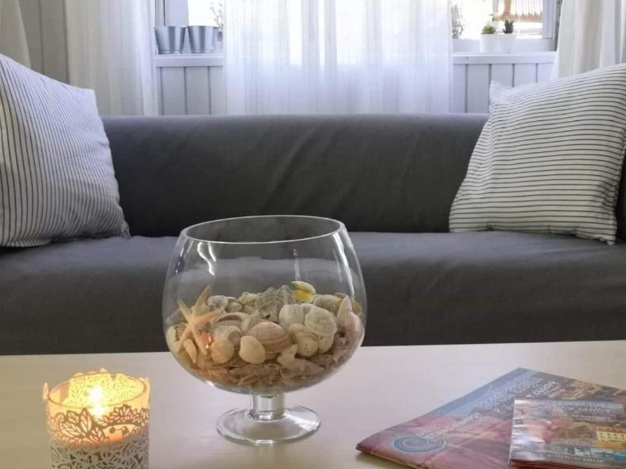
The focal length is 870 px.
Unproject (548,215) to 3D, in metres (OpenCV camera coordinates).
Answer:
(0.55, -0.04, 2.00)

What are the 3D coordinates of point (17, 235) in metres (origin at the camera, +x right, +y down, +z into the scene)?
(-0.64, 0.00, 1.91)

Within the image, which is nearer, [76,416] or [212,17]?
[76,416]

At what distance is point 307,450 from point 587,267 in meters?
1.05

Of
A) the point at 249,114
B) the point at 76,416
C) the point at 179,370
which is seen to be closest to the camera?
the point at 76,416

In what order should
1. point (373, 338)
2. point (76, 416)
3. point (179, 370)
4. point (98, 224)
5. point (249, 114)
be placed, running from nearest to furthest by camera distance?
point (76, 416)
point (179, 370)
point (373, 338)
point (98, 224)
point (249, 114)

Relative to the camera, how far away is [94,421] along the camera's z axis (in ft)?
2.43

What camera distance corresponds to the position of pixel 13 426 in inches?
36.1

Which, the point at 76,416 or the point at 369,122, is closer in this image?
the point at 76,416

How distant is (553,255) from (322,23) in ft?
4.13

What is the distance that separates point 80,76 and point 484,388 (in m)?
2.08

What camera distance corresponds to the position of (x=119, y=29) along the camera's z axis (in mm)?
2696

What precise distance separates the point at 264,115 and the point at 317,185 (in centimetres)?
27

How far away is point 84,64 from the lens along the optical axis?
271 cm

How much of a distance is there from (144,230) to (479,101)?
4.10 ft

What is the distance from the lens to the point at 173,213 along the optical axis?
2336 mm

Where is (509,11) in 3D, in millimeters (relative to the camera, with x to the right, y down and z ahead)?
(693, -787, 3039)

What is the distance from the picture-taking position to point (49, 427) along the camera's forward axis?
755 mm

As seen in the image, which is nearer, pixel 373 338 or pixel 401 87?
pixel 373 338

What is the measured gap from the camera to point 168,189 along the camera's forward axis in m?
2.33

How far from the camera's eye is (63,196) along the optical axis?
1.97 meters

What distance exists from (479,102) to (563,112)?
2.86 ft

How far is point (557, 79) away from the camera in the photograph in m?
2.43
